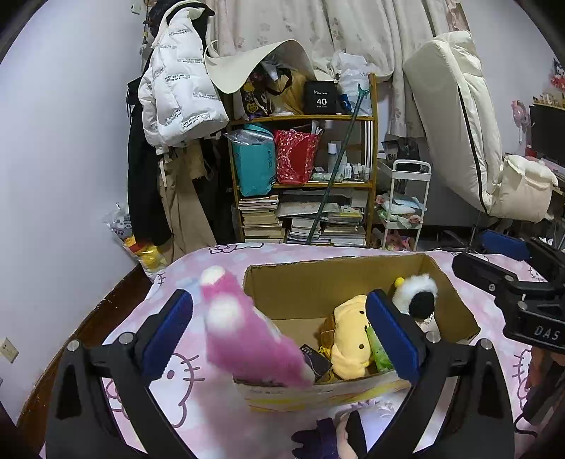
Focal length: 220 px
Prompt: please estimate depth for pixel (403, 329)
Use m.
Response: The z-distance from the camera to pixel (403, 329) is 0.07 m.

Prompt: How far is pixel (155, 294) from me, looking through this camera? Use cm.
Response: Looking through the camera, pixel (155, 294) is about 39 cm away.

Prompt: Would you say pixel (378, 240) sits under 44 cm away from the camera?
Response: No.

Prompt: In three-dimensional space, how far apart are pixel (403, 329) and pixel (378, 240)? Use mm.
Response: As the crow flies, pixel (403, 329) to pixel (378, 240) is 1136 mm.

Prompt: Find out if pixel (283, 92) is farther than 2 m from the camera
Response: No.

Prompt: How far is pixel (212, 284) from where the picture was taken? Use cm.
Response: The range from the camera to pixel (212, 284) is 12 cm.

